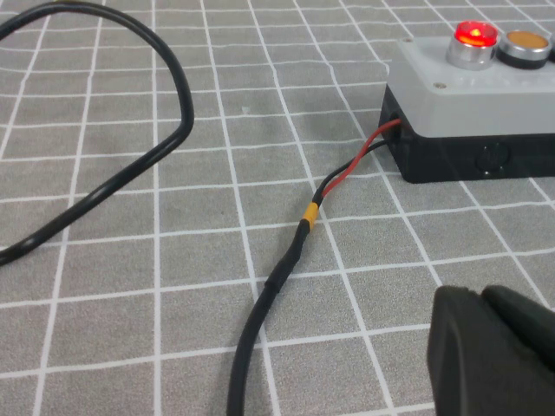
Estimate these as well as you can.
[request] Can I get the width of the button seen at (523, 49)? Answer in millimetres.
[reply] 28 mm.
